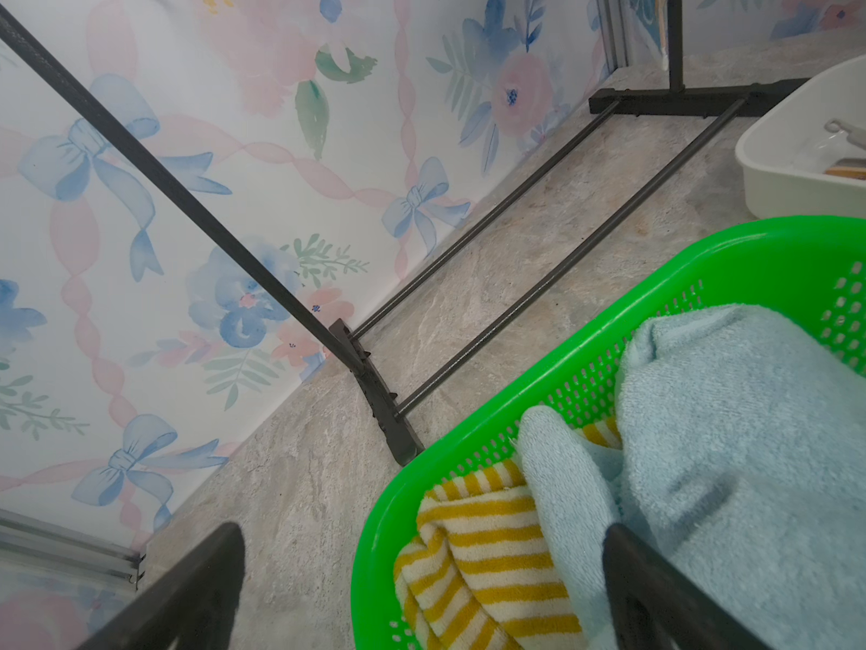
**I want to touch the yellow-striped towel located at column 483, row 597. How should I move, in my own frame? Answer in inches. A rough figure will do. Answer in JSON. Use signs: + is right and down and forward.**
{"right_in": 1, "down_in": 6, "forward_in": 3}

